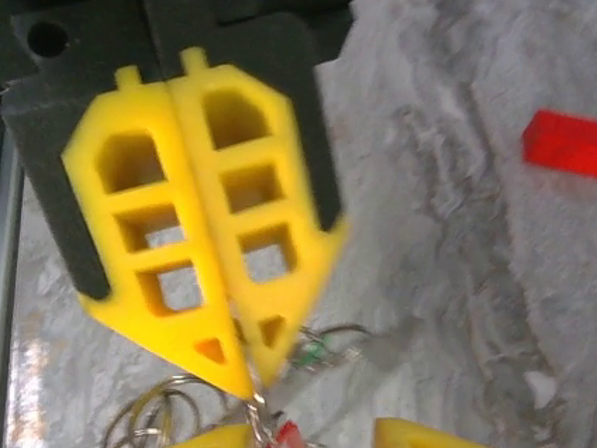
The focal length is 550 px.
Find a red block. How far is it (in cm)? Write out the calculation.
Location: (563, 141)
Opposite edges: (566, 171), (577, 117)
Size in pixels = √((577 − 566)² + (171 − 117)²) = 55 px
True size ≈ 3.9 cm
Distance = focal length × true size / size in pixels = 550 × 3.9 / 55 = 39.0 cm
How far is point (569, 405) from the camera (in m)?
0.315
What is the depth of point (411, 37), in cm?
47.0
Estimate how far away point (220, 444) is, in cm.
8.2
